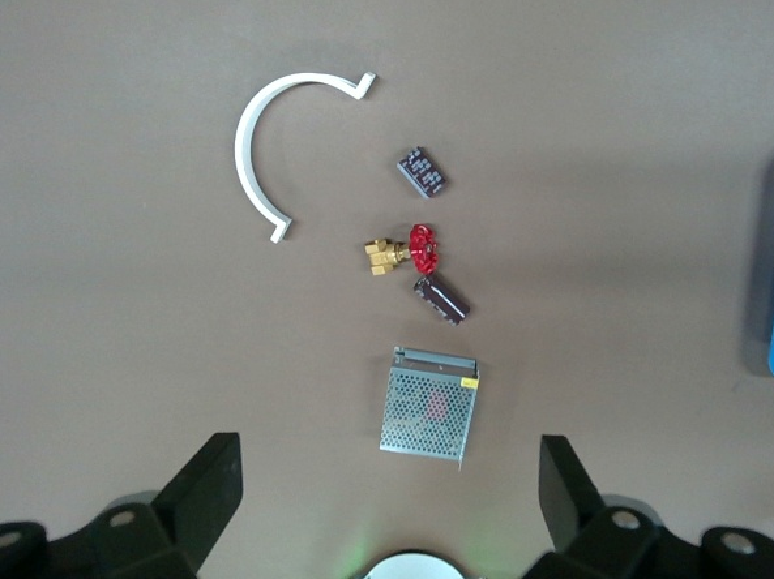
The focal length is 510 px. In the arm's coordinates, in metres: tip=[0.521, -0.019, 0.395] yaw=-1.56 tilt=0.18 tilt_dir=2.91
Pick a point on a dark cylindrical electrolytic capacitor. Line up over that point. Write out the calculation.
Dark cylindrical electrolytic capacitor: at (441, 299)
Where the gripper would land: (427, 239)
Gap right in the image ≈ 0.014 m
Gap up in the image ≈ -0.068 m
Image right, in the arm's axes = (cos(yaw), sin(yaw)) = (cos(-1.56), sin(-1.56)) = (0.011, -1.000)
Image up, in the arm's axes = (-sin(yaw), cos(yaw)) = (1.000, 0.011)
Move = gap right * image right + gap up * image up = 0.014 * (0.011, -1.000) + (-0.068) * (1.000, 0.011) = (-0.068, -0.015) m
Target = tip + move = (0.521, -0.019) + (-0.068, -0.015) = (0.453, -0.034) m
Length of the move = sqrt((-0.068)^2 + (-0.015)^2) = 0.070 m
Lined up already (within 0.02 m)? 0.070 >= 0.02, so no
